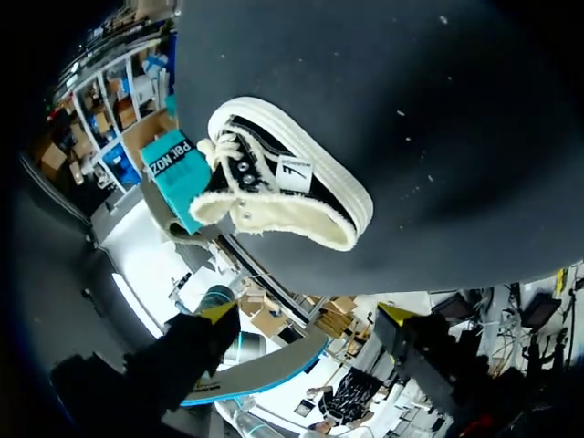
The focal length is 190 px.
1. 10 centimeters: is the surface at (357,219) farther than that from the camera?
Yes
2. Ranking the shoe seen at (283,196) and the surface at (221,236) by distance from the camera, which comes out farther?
The surface at (221,236).
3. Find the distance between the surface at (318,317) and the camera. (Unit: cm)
It's about 278.8 centimeters away.
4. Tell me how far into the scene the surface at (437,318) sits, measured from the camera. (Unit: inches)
The surface at (437,318) sits about 2.5 inches away.
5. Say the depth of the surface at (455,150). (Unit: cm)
10.3 centimeters.
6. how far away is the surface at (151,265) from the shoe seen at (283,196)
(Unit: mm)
Estimated: 3820 millimeters.
